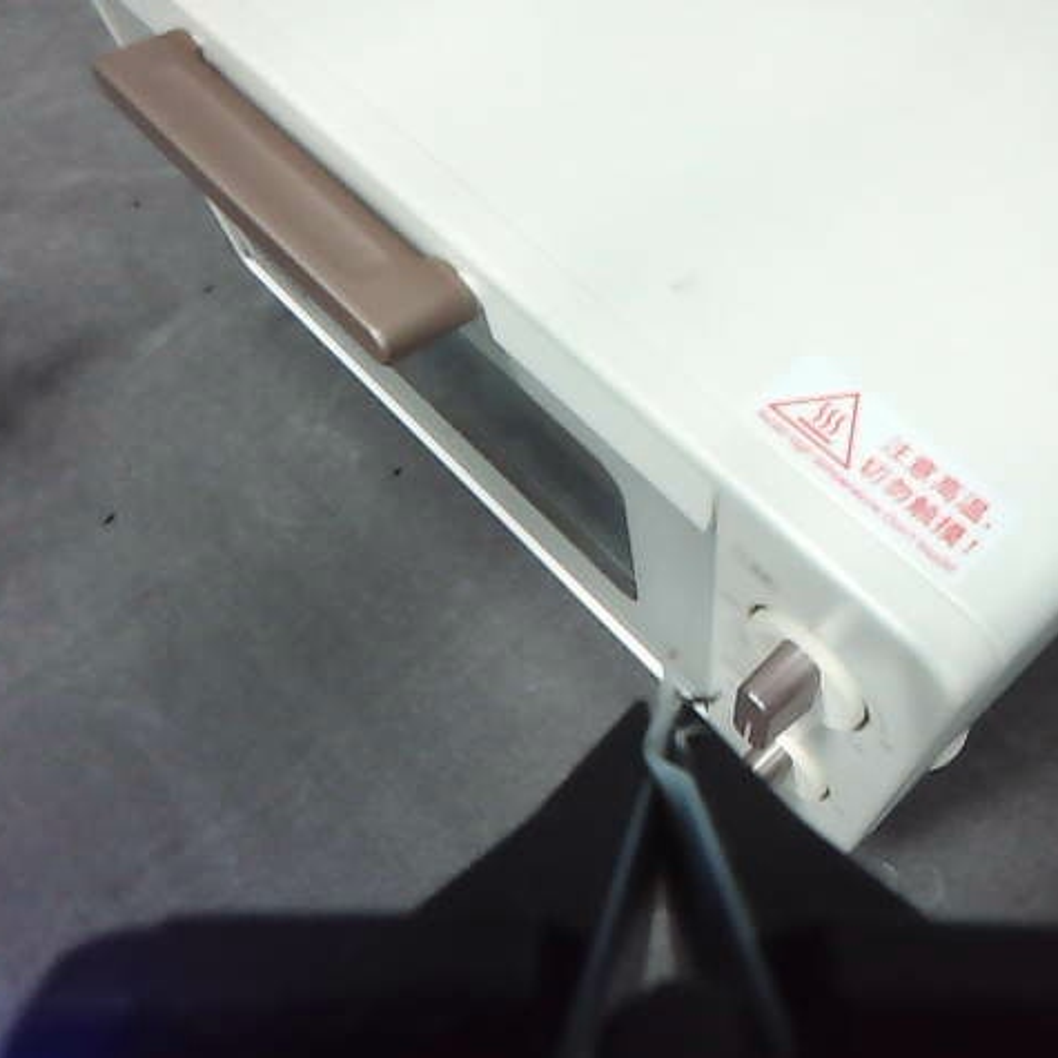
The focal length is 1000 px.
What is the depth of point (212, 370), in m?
0.46
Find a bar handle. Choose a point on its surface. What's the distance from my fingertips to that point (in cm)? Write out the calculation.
Where the fingertips would meet: at (665, 725), depth ≈ 13.4 cm
Bar handle: at (397, 299), depth ≈ 23.8 cm
Forward = object depth − fingertip depth = 23.8 − 13.4 = 10.4 cm
Right of the fingertips ≈ -6.3 cm
Down from the fingertips ≈ -8.1 cm
Total distance = √(forward² + right² + down²) = √(10.4² + (-6.3)² + (-8.1)²) = 14.6 cm
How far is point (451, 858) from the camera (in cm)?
36.2
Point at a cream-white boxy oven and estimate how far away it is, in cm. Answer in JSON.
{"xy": [849, 317], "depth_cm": 21.2}
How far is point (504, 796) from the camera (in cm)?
37.2
